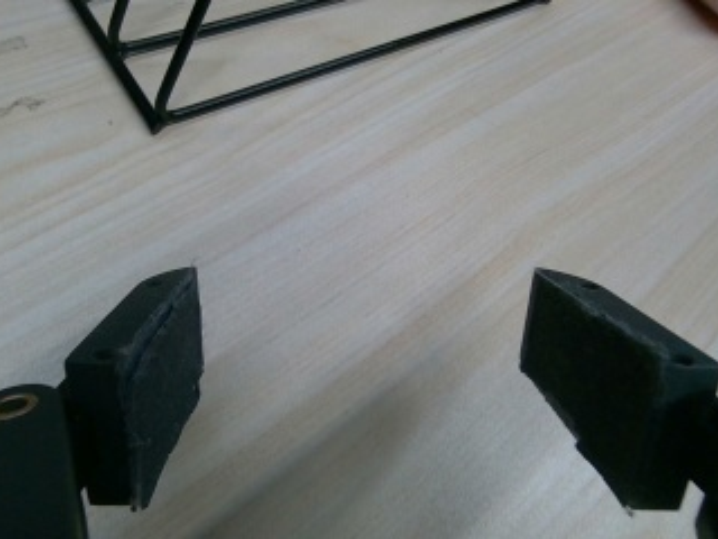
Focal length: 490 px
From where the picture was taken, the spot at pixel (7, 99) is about 13.7 cm away.
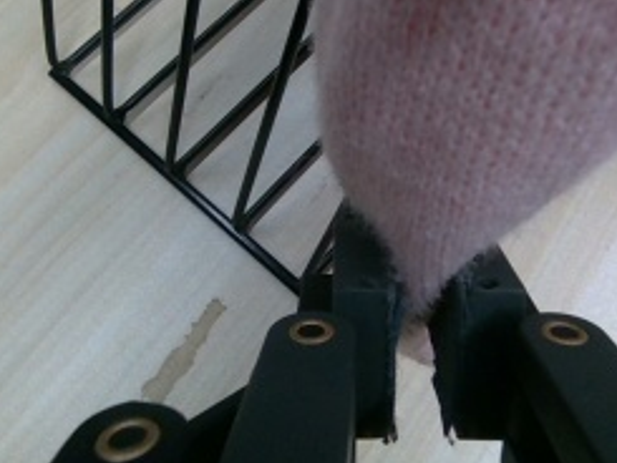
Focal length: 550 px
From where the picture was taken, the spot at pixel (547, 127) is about 6.5 cm away.
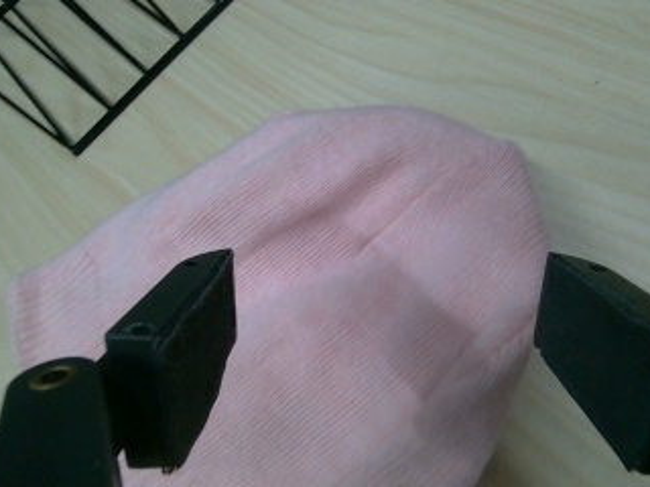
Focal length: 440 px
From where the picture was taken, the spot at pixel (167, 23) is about 28.6 cm away.
